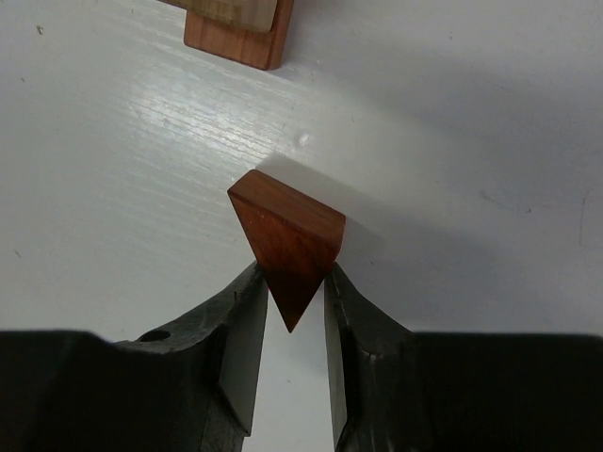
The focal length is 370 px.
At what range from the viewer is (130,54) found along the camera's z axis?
138 millimetres

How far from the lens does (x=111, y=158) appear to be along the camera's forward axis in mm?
157

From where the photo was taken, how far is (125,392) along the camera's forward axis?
0.139ft

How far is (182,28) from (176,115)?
0.101 feet

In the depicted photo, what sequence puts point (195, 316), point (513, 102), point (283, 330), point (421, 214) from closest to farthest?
point (195, 316)
point (513, 102)
point (421, 214)
point (283, 330)

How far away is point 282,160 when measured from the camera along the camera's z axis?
14.4 cm

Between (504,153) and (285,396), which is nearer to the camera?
(504,153)

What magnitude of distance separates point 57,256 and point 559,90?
22.5cm

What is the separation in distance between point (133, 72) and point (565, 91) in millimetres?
152

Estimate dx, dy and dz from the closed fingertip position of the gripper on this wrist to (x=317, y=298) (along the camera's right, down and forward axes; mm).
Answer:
(9, 15, 18)

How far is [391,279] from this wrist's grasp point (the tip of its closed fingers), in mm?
41

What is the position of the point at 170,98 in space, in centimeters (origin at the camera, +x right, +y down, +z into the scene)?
(-5.3, -4.8, 14.2)

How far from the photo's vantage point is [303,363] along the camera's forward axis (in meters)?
0.184

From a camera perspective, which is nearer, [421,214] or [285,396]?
[421,214]

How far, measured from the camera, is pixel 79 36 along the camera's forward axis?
138 mm

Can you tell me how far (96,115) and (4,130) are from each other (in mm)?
48

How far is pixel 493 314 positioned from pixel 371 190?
0.075 m

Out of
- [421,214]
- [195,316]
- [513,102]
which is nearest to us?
[195,316]

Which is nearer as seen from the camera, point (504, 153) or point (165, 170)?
point (504, 153)

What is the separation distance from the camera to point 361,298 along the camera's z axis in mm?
103

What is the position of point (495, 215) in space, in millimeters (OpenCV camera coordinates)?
(70, -3, 138)

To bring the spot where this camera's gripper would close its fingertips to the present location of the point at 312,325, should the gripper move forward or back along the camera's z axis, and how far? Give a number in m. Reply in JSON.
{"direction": "forward", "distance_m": 0.024}

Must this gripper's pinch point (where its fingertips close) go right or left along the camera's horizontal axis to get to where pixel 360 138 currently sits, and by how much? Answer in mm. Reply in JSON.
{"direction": "right", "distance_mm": 24}

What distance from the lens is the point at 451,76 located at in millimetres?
122

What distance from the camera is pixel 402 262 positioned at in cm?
15.2

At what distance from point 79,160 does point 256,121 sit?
0.083 m

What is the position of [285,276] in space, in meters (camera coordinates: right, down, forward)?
(-0.008, 0.019, 0.132)
